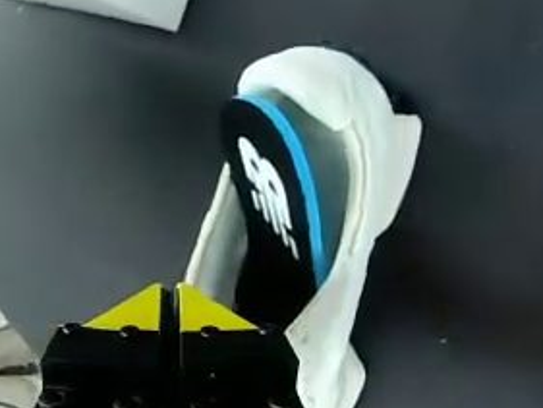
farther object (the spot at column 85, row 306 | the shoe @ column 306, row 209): spot at column 85, row 306
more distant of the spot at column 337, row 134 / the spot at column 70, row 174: spot at column 70, row 174
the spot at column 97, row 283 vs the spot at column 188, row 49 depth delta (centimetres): 5.3
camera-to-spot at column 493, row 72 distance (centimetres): 22.1
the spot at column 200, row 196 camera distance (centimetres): 31.0
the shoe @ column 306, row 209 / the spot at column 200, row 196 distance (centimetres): 16.2
